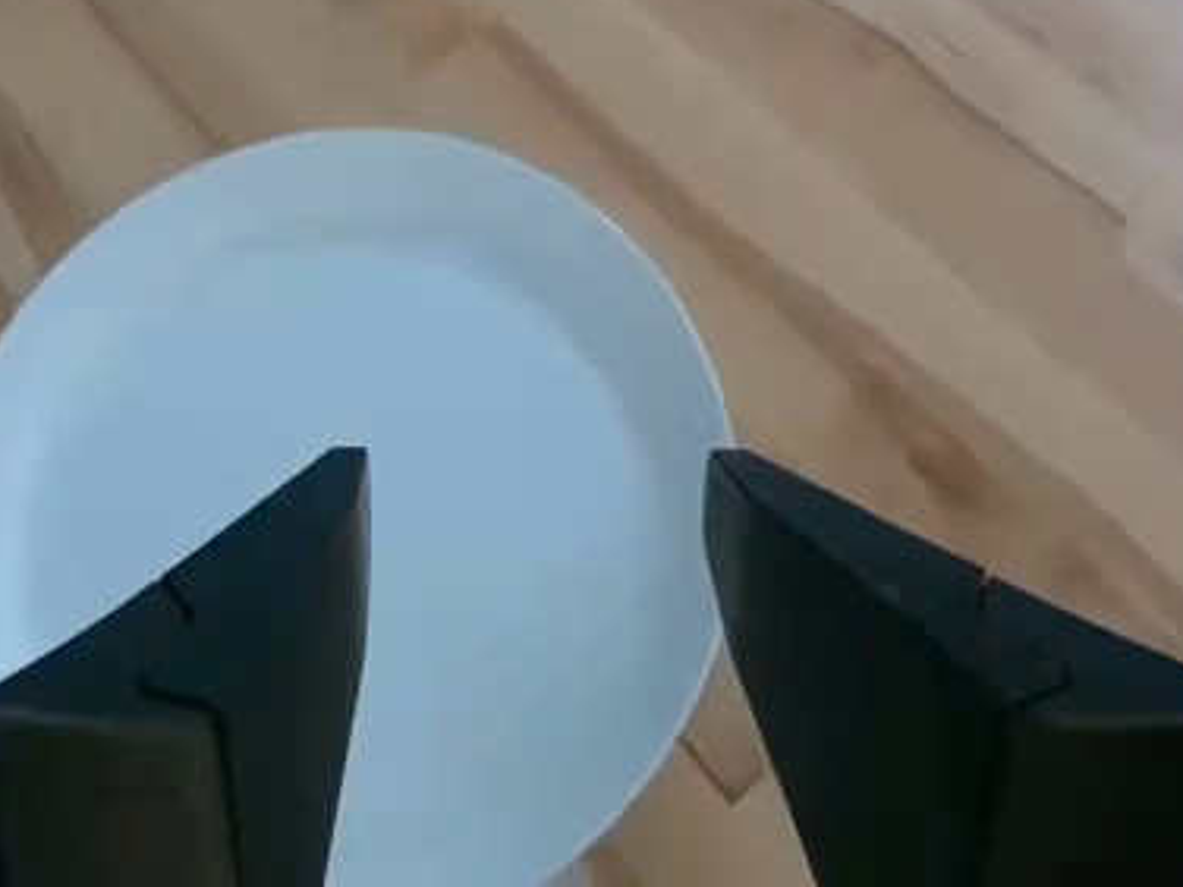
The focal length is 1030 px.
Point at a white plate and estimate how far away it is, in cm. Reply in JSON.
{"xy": [363, 290], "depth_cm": 38.2}
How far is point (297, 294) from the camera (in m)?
0.39
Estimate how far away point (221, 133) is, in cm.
42.1
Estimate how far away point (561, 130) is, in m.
0.40
